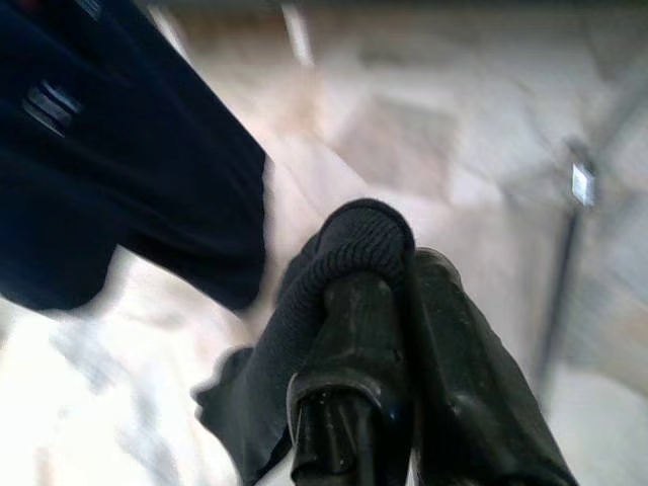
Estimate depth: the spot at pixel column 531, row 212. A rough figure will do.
0.80 metres.
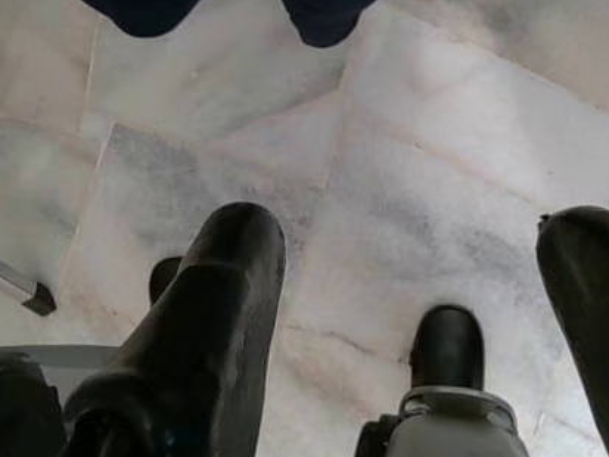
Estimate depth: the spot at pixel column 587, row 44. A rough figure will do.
0.60 metres.
